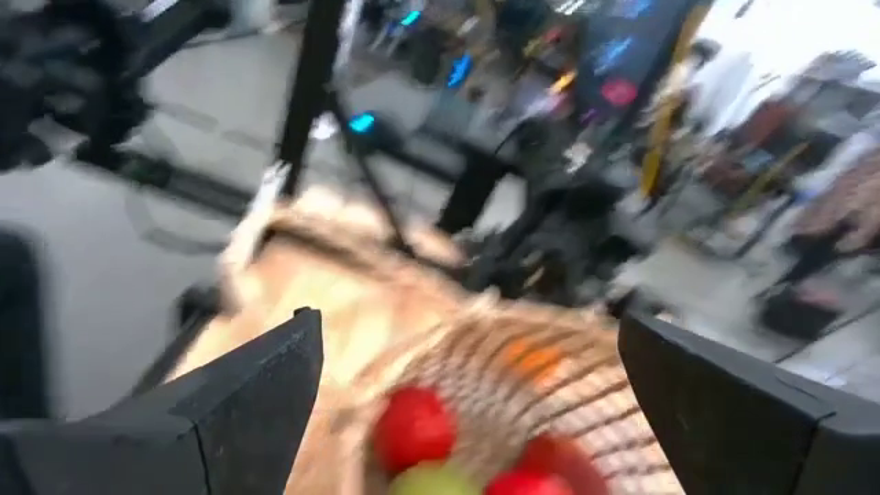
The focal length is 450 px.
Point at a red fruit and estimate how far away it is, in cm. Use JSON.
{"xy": [414, 433], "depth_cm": 37.2}
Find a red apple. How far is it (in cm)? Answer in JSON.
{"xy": [554, 454], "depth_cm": 41.7}
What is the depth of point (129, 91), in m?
0.556
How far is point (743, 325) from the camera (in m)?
3.289
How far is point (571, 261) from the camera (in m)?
0.445
